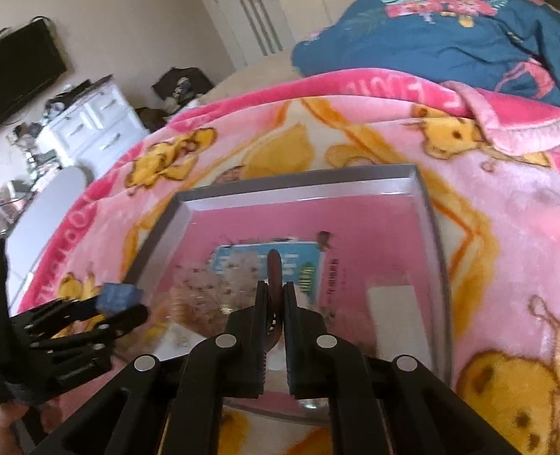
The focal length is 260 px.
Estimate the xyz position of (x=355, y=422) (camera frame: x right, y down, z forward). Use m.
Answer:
(0.018, 0.045, 0.046)

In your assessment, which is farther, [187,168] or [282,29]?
[282,29]

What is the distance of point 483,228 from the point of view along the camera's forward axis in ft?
0.61

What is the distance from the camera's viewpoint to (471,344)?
5.39 inches

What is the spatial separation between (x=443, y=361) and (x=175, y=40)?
286.9cm

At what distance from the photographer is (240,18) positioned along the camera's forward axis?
7.753 feet

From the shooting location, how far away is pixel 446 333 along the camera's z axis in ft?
0.43

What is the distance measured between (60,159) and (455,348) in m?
1.55

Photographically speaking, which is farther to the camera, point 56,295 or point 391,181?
point 56,295

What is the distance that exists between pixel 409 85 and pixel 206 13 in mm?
3269

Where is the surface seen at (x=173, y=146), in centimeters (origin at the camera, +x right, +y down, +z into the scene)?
(-23.4, -17.9, 52.1)

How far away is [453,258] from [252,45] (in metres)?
3.40

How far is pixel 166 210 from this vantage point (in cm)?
31.9

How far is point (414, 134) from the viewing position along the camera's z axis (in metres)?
0.30

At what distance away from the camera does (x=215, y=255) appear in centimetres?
28.2

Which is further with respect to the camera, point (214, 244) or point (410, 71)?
point (410, 71)

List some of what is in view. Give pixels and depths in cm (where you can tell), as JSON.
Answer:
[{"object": "wall television", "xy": [5, 78]}, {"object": "white dresser", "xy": [94, 125], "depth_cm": 107.7}, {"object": "dark red hair clip", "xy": [275, 269], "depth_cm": 12.2}, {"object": "tray", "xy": [302, 191], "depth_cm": 28.8}]

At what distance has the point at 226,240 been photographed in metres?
0.29
